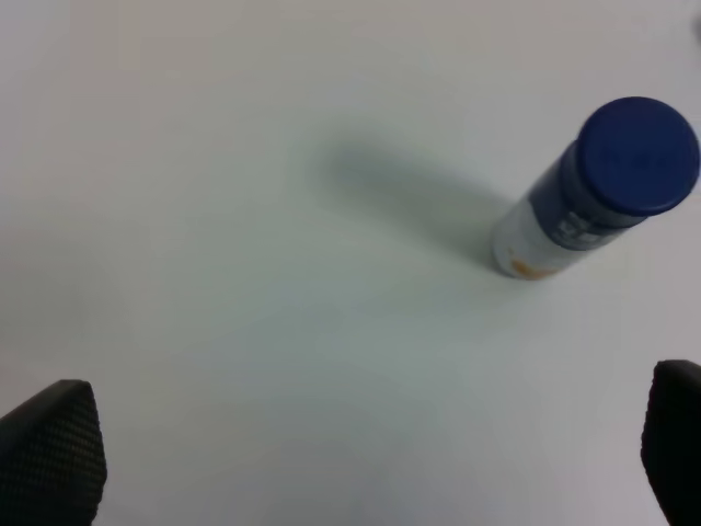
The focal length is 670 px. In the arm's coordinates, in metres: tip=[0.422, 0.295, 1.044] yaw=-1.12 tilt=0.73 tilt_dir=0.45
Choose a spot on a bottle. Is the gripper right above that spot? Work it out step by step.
Bottle: pixel (629, 169)
Where the gripper would land: (367, 467)
Error right in the image ≈ 0.106 m
Error up in the image ≈ 0.103 m
Image right, in the arm's axes = (cos(yaw), sin(yaw)) = (cos(-1.12), sin(-1.12)) = (0.436, -0.900)
Image up, in the arm's axes = (-sin(yaw), cos(yaw)) = (0.900, 0.436)
Move = error right * image right + error up * image up = 0.106 * (0.436, -0.900) + 0.103 * (0.900, 0.436) = (0.139, -0.050) m
Goal = tip + move = (0.422, 0.295) + (0.139, -0.050) = (0.561, 0.245) m
Length of the move = sqrt(0.139^2 + (-0.050)^2) = 0.148 m
Lined up (within 0.02 m)? 0.148 >= 0.02, so no
